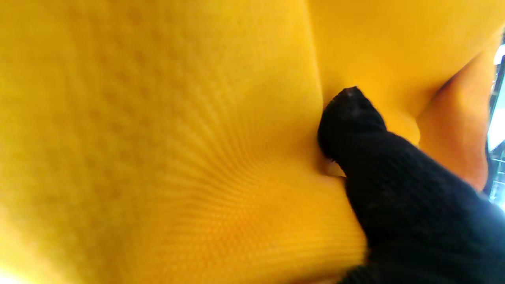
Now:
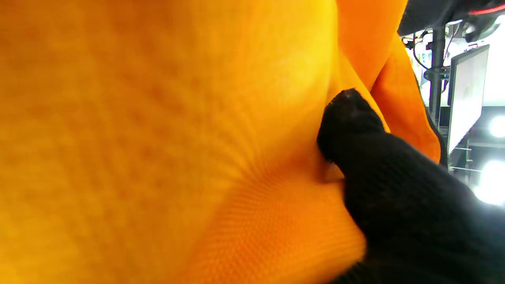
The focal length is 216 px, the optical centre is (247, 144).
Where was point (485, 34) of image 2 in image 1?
out of view
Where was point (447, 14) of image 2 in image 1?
out of view
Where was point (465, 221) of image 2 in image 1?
on the gripper
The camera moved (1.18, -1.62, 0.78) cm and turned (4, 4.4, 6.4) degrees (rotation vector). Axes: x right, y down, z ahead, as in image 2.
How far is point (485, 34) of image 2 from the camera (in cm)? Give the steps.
Match in image 1: out of view, so can't triangulate
Depth by eye ≈ 19.2 cm
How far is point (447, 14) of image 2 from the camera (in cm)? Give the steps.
Match in image 1: out of view, so can't triangulate
Depth by eye ≈ 19.1 cm
